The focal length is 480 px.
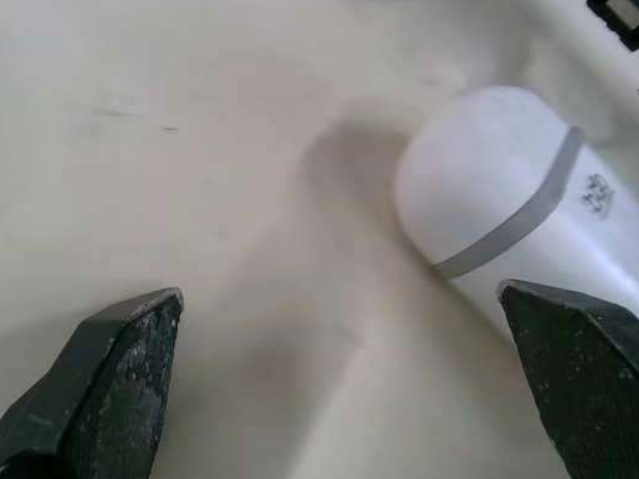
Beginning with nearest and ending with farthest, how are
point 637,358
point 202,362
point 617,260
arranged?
1. point 637,358
2. point 202,362
3. point 617,260

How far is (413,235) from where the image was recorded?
0.144 metres

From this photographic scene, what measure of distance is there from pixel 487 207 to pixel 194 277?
78mm

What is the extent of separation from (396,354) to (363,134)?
0.077m

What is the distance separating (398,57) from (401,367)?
0.451ft

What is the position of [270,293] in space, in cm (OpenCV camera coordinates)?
(-1.2, 1.3, 11.8)

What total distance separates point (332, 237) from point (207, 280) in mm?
40

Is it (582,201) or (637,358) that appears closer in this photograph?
(637,358)

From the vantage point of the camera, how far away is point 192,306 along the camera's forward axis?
106mm

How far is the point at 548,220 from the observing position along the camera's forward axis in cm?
12.8

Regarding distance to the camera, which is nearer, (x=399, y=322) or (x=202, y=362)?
(x=202, y=362)

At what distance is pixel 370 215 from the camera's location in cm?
14.6

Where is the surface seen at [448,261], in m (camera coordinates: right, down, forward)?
(0.037, 0.007, 0.139)

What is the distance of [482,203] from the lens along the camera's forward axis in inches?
5.10

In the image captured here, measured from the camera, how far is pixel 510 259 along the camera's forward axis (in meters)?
0.130

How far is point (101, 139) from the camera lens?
11.7 cm

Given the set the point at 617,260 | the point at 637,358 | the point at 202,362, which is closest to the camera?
the point at 637,358

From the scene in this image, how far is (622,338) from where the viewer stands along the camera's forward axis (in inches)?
2.70

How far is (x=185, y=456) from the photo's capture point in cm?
9.0

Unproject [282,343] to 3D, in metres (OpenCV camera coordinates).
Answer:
(-0.009, 0.025, 0.113)

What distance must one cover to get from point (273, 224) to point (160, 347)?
0.053m

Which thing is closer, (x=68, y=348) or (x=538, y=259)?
(x=68, y=348)
